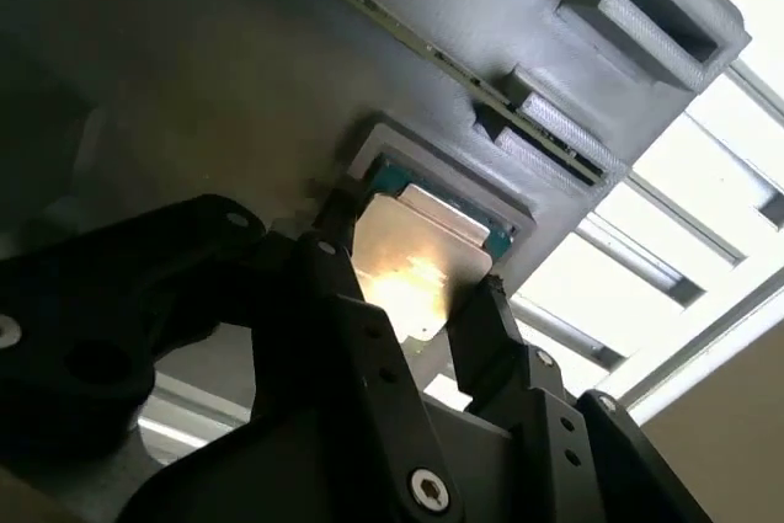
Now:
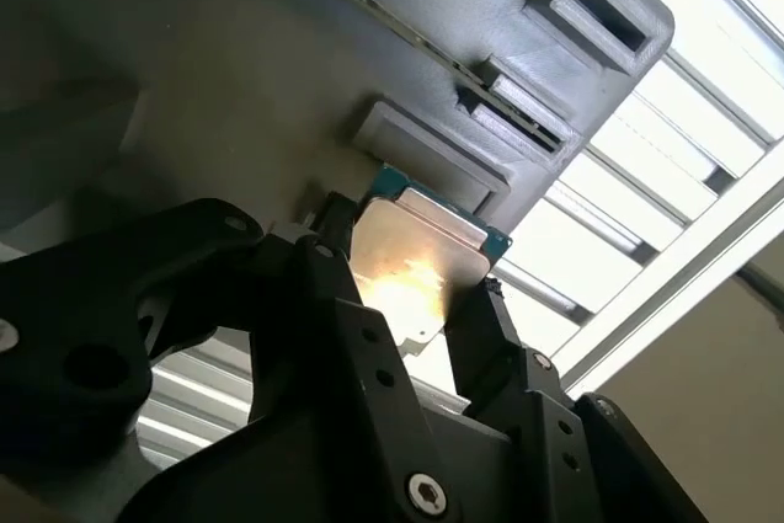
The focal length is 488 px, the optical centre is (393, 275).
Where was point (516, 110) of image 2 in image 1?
[548, 135]
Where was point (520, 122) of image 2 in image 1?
[553, 150]
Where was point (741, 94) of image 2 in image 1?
out of view
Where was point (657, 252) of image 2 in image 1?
[702, 291]
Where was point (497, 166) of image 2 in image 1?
[519, 196]
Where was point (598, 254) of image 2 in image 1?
[634, 292]
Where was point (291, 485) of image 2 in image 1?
on the gripper
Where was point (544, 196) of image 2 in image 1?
[574, 229]
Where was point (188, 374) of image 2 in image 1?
[166, 421]
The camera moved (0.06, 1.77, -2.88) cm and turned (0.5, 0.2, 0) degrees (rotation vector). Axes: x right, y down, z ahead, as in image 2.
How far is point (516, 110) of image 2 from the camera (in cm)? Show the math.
Match in image 1: (548, 135)
Lens distortion: small
Without the rotation = (548, 135) rotated by (-0.5, -0.2, 0) degrees = (546, 140)
Shift in x = 546 - 516 = 30 px
Pixels from centre = 546 - 393 = 153 px
Depth = (focal length * move right - pixels from centre * move ahead) / shift = (488 * 0.06 - 153 * (-2.88)) / 30 = (29.28 - (-440.64)) / 30 = 469.92 / 30 = 15.7 cm
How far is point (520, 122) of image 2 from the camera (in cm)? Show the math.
Match in image 1: (553, 150)
Lens distortion: small
Without the rotation = (553, 150) rotated by (-0.5, -0.2, 0) degrees = (551, 155)
Shift in y = 155 - 122 = 33 px
Pixels from centre = 155 - 275 = -120 px
Depth = (focal length * move down - pixels from centre * move ahead) / shift = (488 * 1.77 - (-120) * (-2.88)) / 33 = (863.76 - 345.6) / 33 = 518.16 / 33 = 15.7 cm
